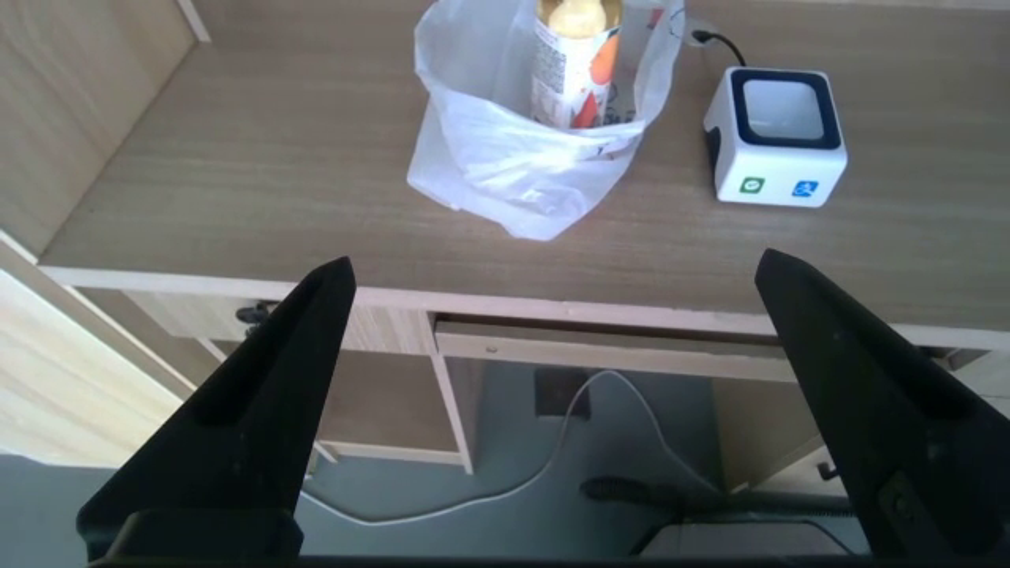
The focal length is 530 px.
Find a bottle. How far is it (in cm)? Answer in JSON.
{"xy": [576, 22], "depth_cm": 38.0}
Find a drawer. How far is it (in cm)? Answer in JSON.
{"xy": [387, 330], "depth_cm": 49.3}
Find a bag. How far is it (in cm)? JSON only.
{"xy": [527, 174], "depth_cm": 37.6}
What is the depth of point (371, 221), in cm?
44.2
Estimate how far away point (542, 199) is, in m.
0.38
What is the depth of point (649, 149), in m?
0.49
